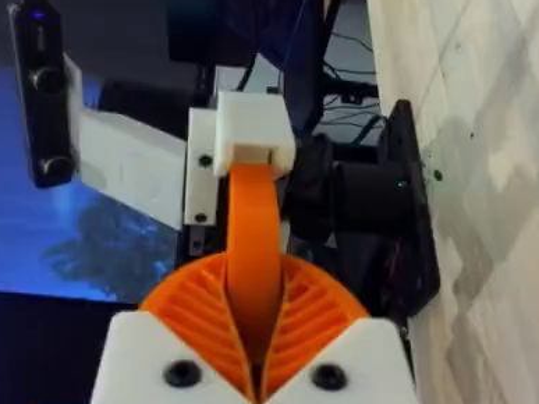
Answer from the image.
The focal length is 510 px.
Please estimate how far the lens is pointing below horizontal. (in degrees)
6

